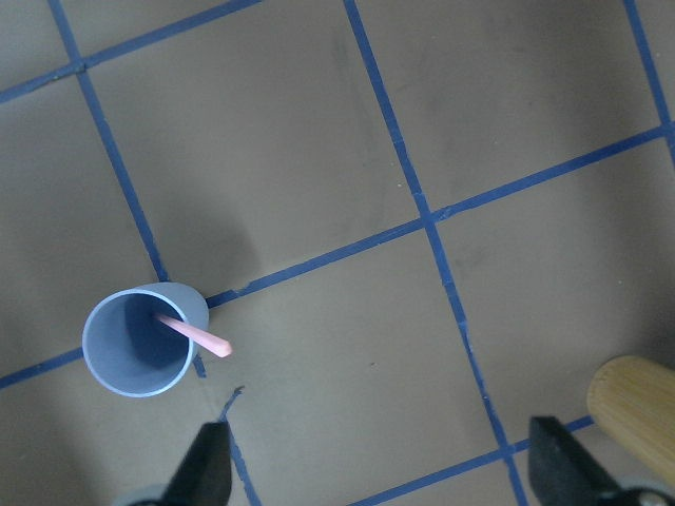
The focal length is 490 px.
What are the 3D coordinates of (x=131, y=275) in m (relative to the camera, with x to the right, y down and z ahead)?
(-0.190, 0.021, 0.447)

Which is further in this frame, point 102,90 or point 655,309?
point 655,309

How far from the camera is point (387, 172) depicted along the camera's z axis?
444mm

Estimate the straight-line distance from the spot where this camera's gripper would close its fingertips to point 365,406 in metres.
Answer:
0.317

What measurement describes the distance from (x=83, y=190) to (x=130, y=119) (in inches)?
2.99

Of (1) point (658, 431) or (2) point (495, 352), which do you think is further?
(2) point (495, 352)

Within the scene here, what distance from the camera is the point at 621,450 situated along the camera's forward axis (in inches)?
18.68

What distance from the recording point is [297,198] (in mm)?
444

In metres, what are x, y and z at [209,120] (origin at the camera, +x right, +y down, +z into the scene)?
(-0.116, -0.118, 0.436)

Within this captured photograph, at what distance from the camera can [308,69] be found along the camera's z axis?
434 mm

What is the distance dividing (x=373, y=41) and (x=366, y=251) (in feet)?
0.611

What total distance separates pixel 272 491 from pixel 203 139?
1.104ft

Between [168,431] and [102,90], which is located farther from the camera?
[168,431]

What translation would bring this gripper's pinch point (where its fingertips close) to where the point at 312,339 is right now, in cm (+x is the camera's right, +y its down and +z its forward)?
(-3.7, 2.3, 29.7)

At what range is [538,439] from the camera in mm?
138

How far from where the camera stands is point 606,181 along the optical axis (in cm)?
45.0

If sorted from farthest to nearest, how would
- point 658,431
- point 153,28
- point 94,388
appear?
point 94,388, point 153,28, point 658,431

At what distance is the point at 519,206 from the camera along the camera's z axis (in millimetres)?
450

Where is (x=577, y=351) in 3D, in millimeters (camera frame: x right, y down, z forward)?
(225, 93, 465)

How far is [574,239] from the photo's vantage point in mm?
455

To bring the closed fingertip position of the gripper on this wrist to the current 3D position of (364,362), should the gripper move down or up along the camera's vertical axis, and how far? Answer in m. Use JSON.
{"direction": "down", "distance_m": 0.045}

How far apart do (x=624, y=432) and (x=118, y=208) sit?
479mm

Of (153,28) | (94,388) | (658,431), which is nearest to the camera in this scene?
(658,431)

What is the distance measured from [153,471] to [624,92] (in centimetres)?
56.2

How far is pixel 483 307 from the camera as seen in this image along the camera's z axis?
1.504 ft

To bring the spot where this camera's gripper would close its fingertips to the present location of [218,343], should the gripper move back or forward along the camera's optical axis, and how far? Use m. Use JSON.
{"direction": "forward", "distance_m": 0.129}

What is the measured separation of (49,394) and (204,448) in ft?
1.354
